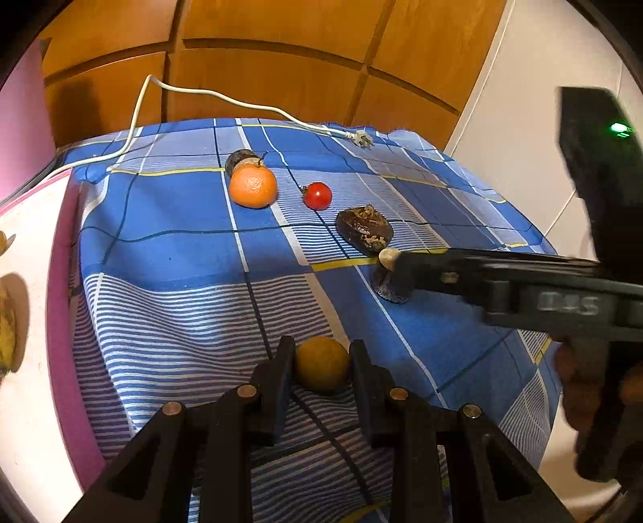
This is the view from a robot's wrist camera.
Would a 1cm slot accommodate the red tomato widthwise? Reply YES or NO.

NO

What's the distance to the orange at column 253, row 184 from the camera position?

Somewhere near 18.1cm.

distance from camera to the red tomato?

Approximately 21.0cm.

